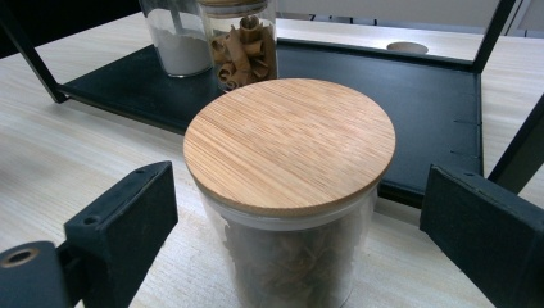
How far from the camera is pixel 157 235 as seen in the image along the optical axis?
0.083 meters

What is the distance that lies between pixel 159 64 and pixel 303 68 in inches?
6.77

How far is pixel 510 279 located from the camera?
6.6 centimetres

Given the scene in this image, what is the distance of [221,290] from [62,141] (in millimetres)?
209

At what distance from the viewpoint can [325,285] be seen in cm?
10.6

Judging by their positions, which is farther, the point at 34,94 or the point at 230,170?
the point at 34,94

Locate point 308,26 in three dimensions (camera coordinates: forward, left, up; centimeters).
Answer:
(45.6, -6.1, 21.3)

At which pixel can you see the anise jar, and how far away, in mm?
(291, 186), 74 mm

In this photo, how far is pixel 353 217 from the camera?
3.26 inches

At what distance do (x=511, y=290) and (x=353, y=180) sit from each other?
0.044 meters

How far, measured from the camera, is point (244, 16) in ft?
0.720

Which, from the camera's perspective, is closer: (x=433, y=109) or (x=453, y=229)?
(x=453, y=229)

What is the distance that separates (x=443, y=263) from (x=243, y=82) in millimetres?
204

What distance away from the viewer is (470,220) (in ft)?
0.249

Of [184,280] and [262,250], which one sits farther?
[184,280]

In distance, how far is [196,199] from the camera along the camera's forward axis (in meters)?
0.188

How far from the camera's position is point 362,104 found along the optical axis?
0.101 meters

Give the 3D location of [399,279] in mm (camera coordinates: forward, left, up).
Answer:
(140, -65, -63)
